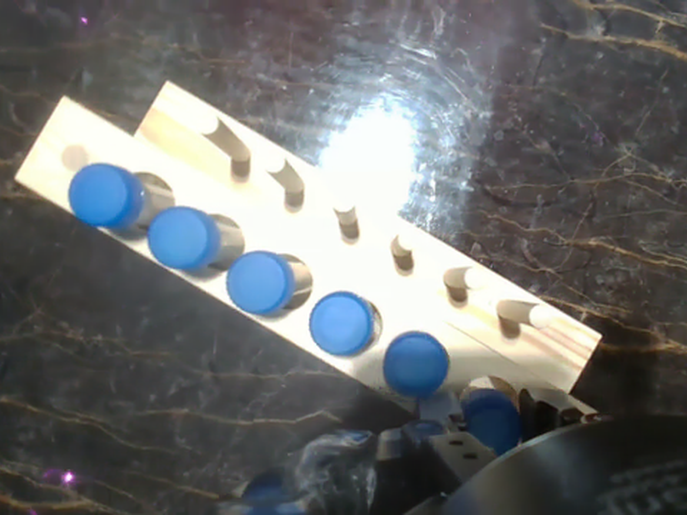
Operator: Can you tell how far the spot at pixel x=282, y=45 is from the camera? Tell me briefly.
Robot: Its depth is about 0.319 m.
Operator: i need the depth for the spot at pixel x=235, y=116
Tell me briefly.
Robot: The depth is 0.320 m.
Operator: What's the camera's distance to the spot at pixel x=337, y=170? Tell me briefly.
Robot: It's 0.318 m away.
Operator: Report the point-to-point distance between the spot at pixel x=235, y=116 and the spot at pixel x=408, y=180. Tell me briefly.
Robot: 0.090 m
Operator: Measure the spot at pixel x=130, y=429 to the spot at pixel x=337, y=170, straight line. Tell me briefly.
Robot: Roughly 0.161 m in a straight line.
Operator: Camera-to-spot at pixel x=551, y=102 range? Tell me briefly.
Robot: Roughly 0.313 m.
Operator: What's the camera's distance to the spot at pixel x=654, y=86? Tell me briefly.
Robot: It's about 0.310 m away.
